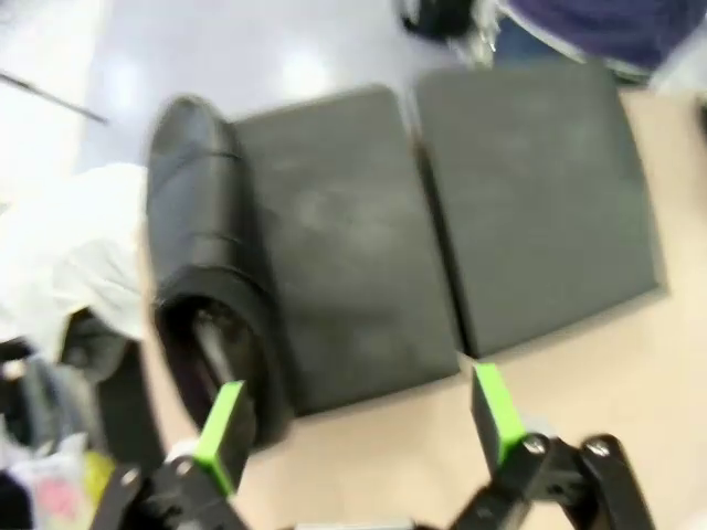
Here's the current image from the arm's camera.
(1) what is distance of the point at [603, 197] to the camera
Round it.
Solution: Roughly 31 cm.
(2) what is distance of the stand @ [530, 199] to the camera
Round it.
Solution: Roughly 31 cm.
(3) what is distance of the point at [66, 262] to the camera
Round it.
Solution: Roughly 65 cm.
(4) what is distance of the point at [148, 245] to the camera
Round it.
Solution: Roughly 26 cm.
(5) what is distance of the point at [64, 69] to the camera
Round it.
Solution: Roughly 171 cm.
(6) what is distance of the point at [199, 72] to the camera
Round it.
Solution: Roughly 164 cm.
